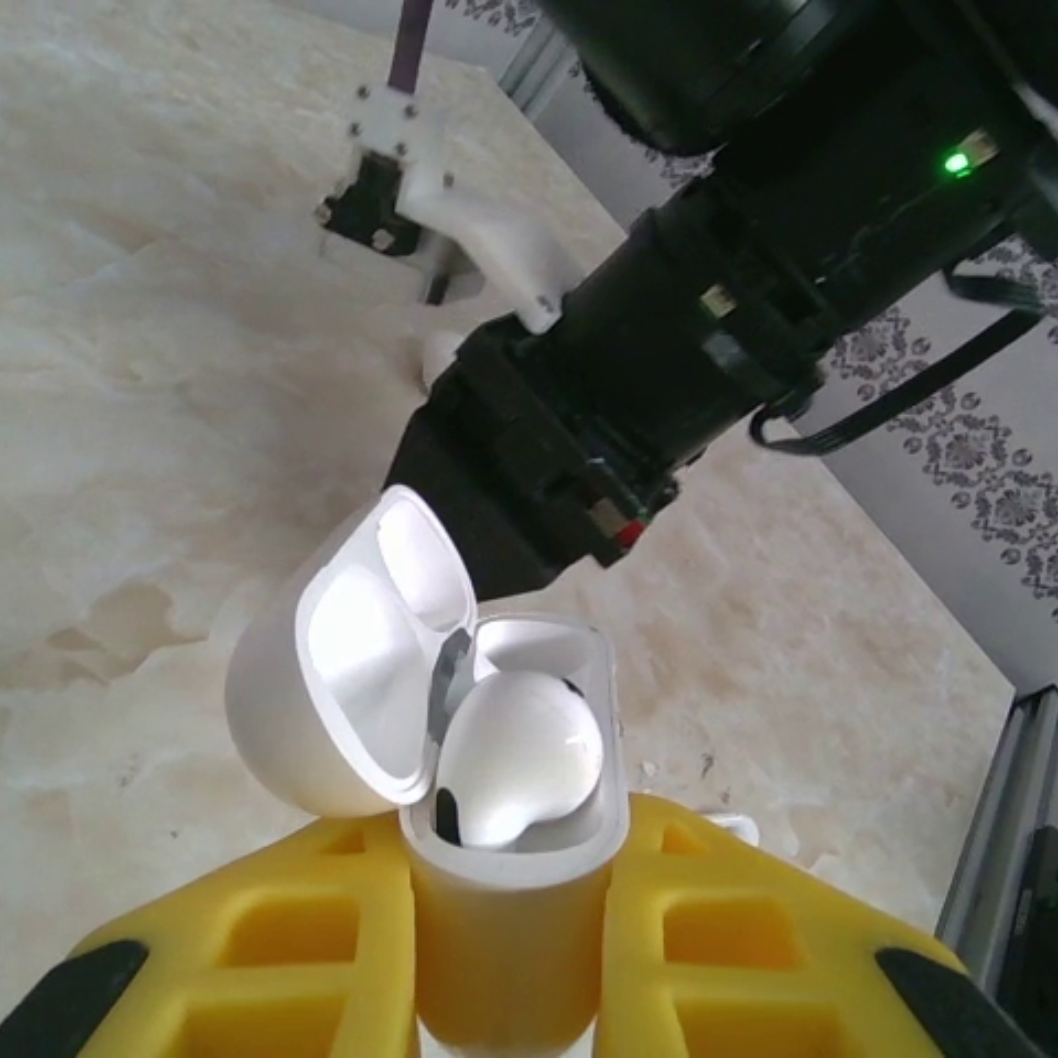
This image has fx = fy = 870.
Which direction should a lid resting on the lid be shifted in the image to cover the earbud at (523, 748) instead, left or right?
right

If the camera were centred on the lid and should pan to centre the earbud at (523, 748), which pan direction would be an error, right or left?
left

